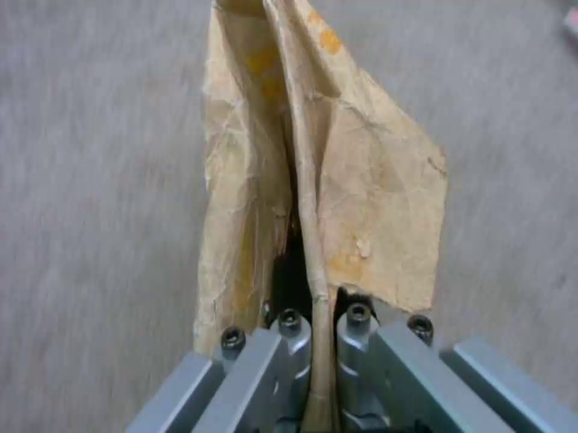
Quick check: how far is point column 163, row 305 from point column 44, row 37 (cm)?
18.4 centimeters

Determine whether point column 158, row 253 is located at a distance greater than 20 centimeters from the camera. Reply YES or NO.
NO

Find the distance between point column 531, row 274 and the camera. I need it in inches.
8.1 inches

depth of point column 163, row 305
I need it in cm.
16.2 centimeters

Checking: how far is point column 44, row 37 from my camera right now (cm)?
21.8 centimeters

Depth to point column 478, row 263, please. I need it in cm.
20.3 centimeters

